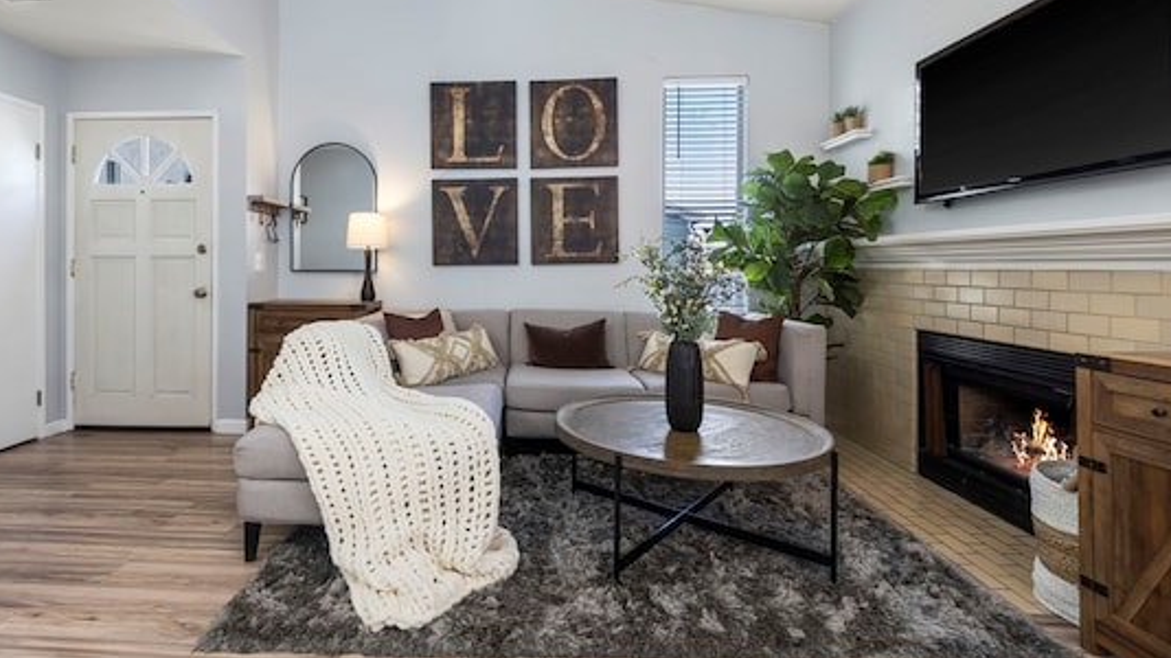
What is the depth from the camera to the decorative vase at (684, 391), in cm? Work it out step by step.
Edge pixels: (684, 339), (684, 433)
Actual size parallel to the image plane ≈ 34.9 cm
Size in the image = 433 - 339 = 94 px
Focal length ≈ 630 px
Depth = focal length × actual size / size in the image = 630 × 34.9 / 94 = 233.9 cm
